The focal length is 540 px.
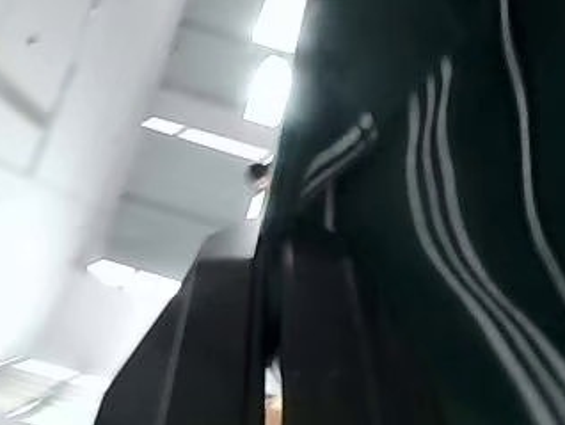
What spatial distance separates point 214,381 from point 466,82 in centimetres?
6.8

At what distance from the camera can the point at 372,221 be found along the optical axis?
0.100 m

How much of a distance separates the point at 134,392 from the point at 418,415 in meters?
0.032

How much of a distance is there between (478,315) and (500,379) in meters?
0.012

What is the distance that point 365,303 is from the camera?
7.4cm

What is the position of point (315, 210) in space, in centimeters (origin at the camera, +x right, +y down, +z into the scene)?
(0.6, 0.0, 9.8)

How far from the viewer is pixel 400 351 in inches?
2.71

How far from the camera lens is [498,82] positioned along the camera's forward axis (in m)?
0.098

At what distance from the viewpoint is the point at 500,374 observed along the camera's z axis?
102 mm

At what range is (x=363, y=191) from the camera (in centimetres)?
9.9

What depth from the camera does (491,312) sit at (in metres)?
0.102

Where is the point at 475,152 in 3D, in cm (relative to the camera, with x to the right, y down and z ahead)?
(3.5, -1.1, 10.0)

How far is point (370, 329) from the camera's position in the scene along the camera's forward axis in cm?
7.0

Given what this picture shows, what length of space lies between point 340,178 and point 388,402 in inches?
1.77

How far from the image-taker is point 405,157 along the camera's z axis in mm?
99

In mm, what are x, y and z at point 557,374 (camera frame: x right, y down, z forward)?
(49, 29, 101)
